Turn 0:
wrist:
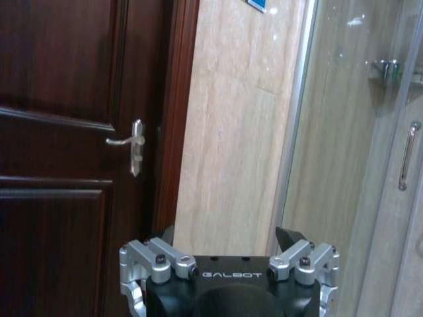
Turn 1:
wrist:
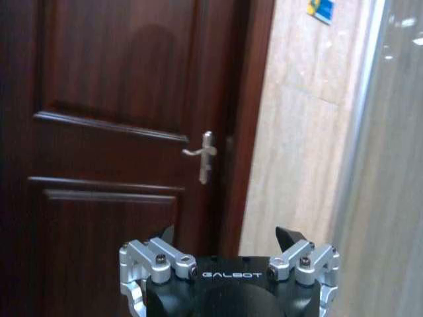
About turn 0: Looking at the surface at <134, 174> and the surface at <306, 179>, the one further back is the surface at <306, 179>.
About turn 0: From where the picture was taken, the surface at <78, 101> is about 60.3 cm away.
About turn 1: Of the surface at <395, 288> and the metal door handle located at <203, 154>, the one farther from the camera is the surface at <395, 288>.
